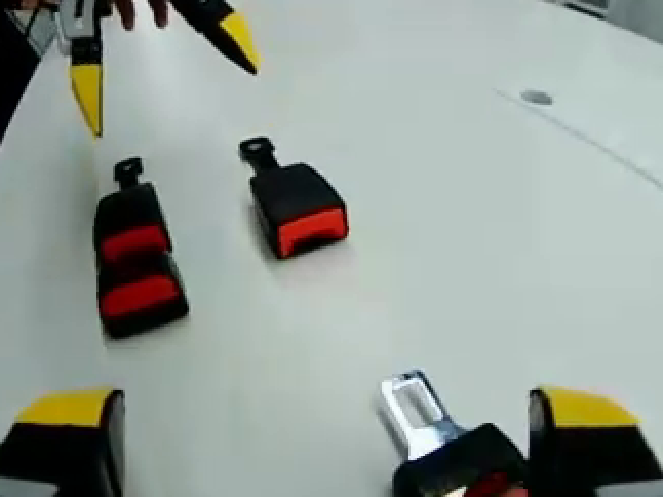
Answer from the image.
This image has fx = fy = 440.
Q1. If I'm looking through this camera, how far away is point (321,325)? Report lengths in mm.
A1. 229

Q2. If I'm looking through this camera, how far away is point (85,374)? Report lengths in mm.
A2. 204

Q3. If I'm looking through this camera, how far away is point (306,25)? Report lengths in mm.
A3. 681

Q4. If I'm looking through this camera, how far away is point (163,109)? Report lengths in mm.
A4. 451

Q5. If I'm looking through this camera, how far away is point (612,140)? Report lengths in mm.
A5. 361

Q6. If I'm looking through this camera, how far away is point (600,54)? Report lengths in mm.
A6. 571

